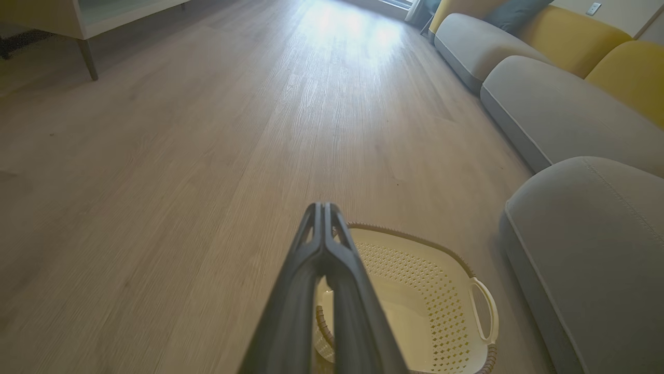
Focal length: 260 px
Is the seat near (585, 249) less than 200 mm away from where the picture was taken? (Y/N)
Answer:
N
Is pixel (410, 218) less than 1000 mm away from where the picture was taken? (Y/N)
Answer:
Y
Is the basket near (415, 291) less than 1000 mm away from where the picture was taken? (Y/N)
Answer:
Y
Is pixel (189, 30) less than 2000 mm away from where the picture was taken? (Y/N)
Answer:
Y
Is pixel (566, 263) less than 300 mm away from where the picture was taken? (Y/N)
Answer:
N
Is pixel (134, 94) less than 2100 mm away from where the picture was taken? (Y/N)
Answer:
Y
